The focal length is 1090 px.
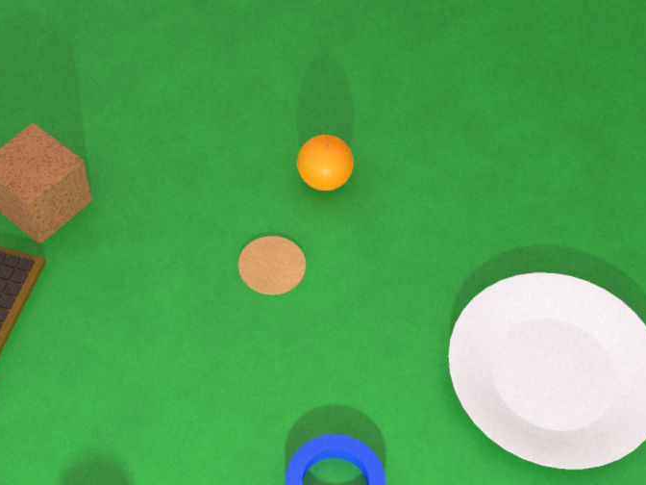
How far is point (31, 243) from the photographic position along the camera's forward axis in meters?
1.414

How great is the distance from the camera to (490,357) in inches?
53.17

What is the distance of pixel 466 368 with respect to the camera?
1328 millimetres

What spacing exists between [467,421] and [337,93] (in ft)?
1.751

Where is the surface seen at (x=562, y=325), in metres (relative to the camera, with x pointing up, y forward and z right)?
(-0.106, 1.382, 0.305)

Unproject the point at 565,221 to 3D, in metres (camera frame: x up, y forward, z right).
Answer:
(0.028, 1.477, 0.330)

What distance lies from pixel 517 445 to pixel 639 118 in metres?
0.572

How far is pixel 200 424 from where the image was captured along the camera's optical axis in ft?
4.221

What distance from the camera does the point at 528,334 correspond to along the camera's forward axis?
1372 millimetres

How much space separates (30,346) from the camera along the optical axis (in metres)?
1.332

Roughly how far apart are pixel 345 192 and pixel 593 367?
0.401 meters

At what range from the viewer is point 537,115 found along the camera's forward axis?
1578 millimetres

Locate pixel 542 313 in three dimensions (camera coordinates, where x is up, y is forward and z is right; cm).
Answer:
(-9.0, 138.8, 28.1)

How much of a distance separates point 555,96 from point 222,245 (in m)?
0.551

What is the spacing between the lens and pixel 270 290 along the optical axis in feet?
4.557

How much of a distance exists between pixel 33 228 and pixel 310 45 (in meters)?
0.510

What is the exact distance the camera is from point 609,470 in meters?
1.281

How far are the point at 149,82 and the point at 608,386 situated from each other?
0.767 metres
